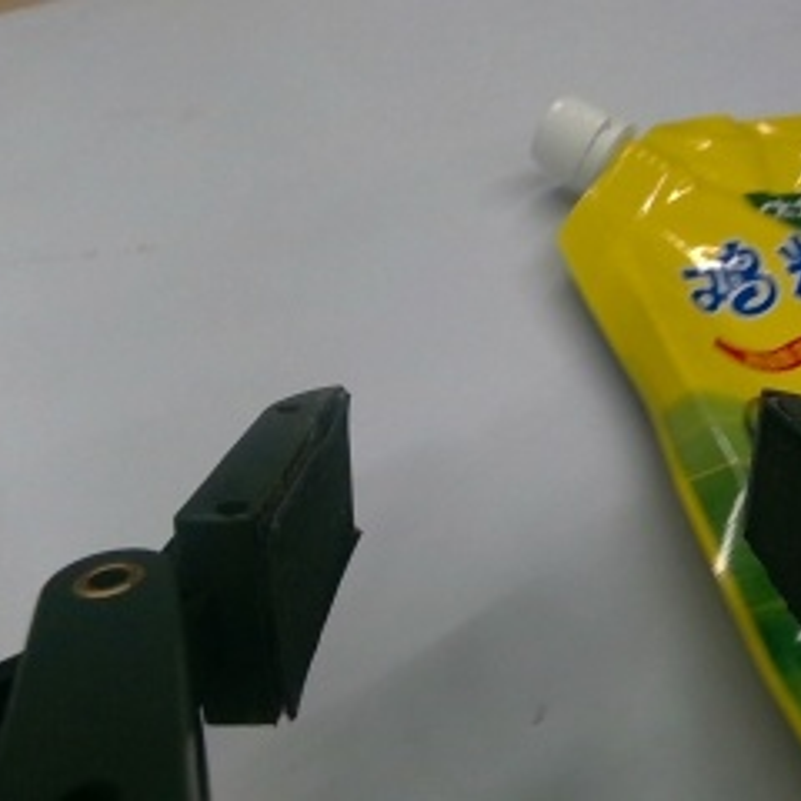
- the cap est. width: 2.0 centimeters
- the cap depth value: 18.5 centimeters
